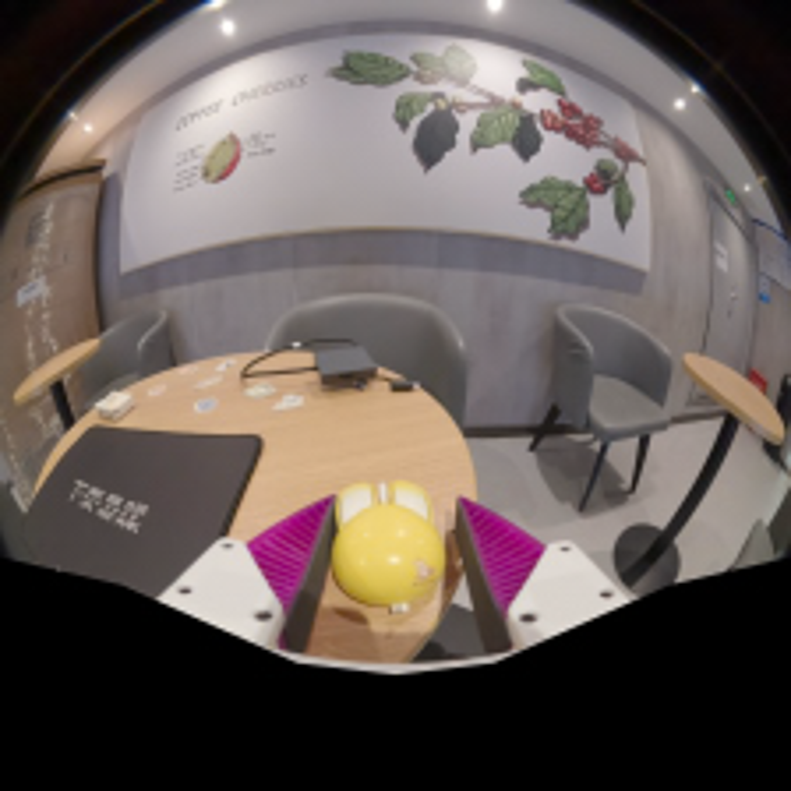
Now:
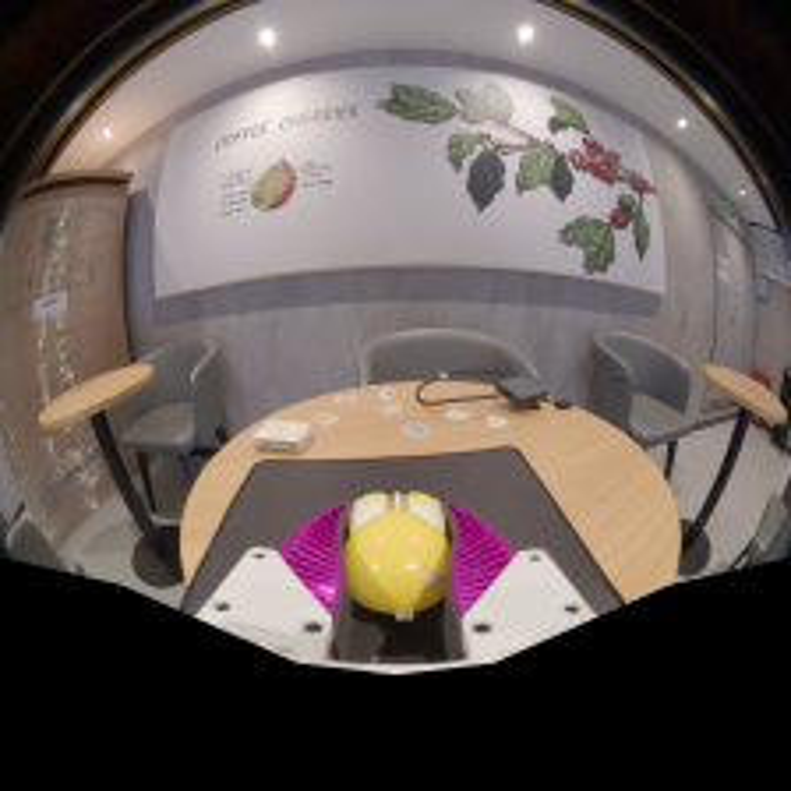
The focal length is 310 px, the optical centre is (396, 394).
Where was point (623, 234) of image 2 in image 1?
[600, 201]
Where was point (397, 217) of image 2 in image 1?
[336, 180]
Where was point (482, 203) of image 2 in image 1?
[429, 161]
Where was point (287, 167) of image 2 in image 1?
[234, 140]
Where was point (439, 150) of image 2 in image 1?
[386, 111]
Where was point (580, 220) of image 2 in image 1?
[548, 182]
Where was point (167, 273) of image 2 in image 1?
[130, 249]
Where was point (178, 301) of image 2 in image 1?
[139, 274]
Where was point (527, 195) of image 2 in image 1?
[484, 154]
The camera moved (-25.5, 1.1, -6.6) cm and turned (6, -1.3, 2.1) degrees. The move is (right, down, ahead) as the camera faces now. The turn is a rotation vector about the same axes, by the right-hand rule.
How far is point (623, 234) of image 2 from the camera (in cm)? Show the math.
Match in image 1: (600, 201)
Lens distortion: too large to triangulate
Depth: about 114.4 cm
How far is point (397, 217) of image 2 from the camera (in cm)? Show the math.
Match in image 1: (336, 180)
Lens distortion: too large to triangulate
Depth: about 118.4 cm
